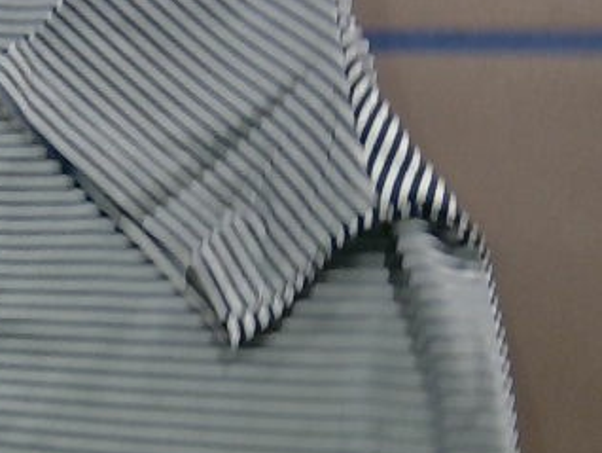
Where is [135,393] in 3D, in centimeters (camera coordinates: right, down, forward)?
(-6.4, 6.5, 33.2)

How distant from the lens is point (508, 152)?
35.2cm

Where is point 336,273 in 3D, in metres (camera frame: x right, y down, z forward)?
(0.013, 0.018, 0.340)

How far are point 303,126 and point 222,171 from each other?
0.04 metres

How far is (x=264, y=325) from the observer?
1.103 ft

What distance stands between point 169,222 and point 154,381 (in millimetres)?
64

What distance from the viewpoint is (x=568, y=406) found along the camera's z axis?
0.33m

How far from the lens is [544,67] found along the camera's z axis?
0.36 meters

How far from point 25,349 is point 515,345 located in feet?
0.62

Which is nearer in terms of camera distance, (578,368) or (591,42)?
(578,368)

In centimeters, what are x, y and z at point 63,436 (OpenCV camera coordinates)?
(-9.2, 8.2, 32.9)

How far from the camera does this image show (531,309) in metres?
0.34

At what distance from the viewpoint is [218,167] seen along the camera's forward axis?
0.35m

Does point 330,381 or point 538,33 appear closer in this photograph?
point 330,381

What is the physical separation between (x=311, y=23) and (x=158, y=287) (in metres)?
0.12

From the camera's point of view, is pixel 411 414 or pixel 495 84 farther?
pixel 495 84

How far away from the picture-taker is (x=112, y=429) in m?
0.33

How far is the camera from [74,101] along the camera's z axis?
0.36 m

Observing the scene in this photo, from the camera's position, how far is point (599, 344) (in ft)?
1.09

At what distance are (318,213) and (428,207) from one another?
41 millimetres

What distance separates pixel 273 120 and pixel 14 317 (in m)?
0.13
